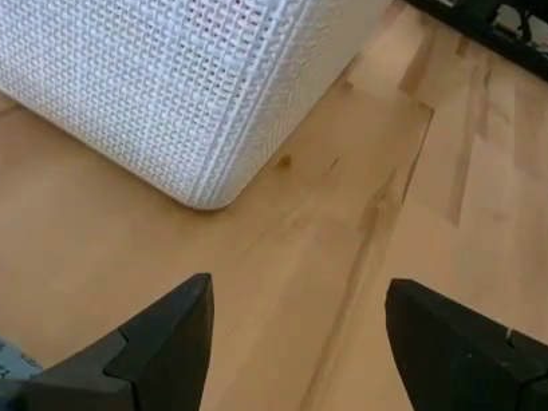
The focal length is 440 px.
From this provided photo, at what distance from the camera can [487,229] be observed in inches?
10.76

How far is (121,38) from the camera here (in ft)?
0.59

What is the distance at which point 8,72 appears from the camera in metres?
0.21

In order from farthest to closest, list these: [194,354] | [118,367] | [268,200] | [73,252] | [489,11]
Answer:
[489,11] > [268,200] > [73,252] > [194,354] > [118,367]

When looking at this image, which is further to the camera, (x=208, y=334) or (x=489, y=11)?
(x=489, y=11)

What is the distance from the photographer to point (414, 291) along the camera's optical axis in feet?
0.31

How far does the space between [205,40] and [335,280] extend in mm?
126

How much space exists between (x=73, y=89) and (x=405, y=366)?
189 mm

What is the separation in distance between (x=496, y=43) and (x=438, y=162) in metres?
0.34

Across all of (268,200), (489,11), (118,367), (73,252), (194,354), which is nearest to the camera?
(118,367)

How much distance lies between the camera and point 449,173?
0.30 metres

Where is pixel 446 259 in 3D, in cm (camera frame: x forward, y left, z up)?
(24.9, -9.8, -3.1)

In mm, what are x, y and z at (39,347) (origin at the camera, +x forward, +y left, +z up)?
(157, 88, -53)

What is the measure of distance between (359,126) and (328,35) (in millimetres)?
122

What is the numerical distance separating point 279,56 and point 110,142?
10.0 cm

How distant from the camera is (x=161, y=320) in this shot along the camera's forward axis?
7.7 centimetres

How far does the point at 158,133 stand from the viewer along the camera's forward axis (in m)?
0.20

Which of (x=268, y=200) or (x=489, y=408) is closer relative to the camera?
(x=489, y=408)

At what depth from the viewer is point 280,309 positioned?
199mm

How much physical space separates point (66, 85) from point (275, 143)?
0.353 ft

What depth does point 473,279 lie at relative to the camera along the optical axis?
24.7 centimetres

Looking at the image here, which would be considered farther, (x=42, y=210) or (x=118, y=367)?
(x=42, y=210)

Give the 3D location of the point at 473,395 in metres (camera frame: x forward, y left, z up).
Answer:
(0.070, -0.032, -0.031)
